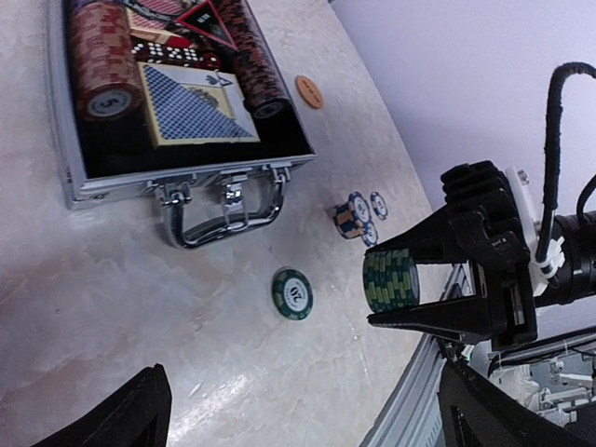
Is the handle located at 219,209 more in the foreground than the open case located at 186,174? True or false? False
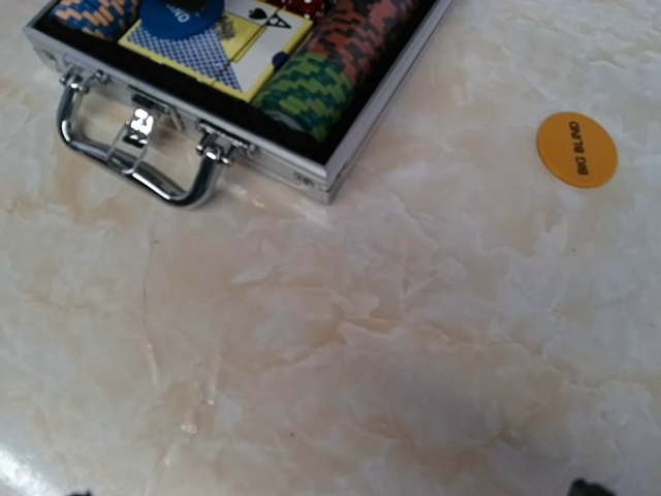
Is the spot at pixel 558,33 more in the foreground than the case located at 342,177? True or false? False
